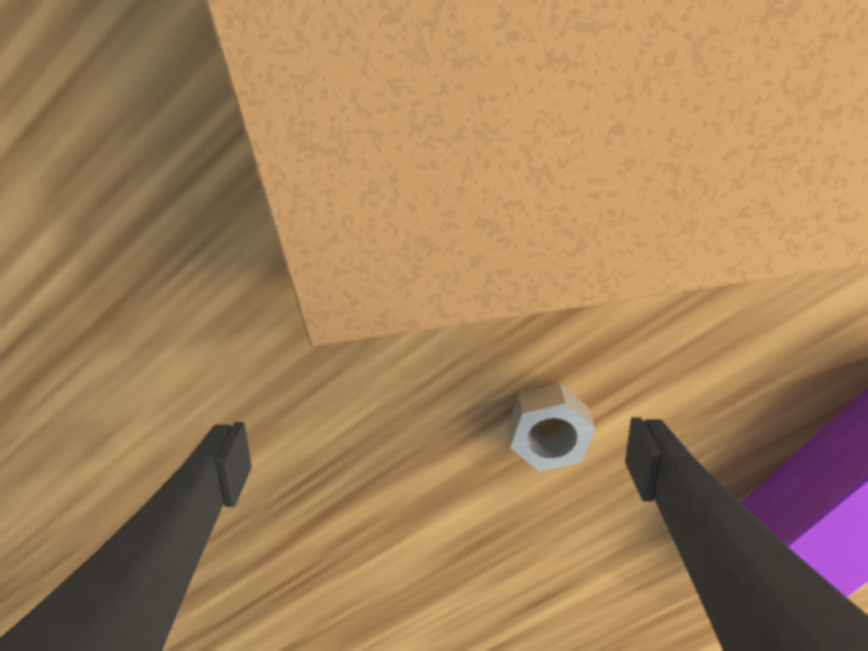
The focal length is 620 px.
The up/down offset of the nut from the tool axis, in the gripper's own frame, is 17 mm down.
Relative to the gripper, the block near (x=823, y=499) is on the right.
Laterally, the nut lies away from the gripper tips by 31 mm to the right.
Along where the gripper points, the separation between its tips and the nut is 22 mm.
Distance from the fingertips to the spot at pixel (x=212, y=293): 68 mm.
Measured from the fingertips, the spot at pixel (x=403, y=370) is 29 mm away.
